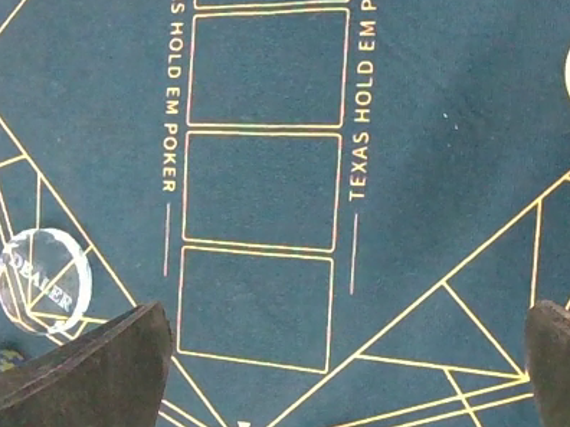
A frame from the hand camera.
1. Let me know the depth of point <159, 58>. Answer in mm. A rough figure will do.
About 358 millimetres.
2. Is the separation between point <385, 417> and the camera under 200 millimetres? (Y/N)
N
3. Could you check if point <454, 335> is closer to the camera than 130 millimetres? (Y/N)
N
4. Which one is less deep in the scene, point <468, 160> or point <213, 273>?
It's point <468, 160>.
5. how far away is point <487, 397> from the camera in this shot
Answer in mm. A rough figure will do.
Looks like 286 millimetres.
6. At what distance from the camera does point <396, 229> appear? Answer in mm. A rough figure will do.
It's 304 millimetres away.
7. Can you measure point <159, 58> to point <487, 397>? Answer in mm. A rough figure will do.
Roughly 251 millimetres.
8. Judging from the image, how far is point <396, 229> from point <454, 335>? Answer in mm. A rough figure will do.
approx 59 millimetres
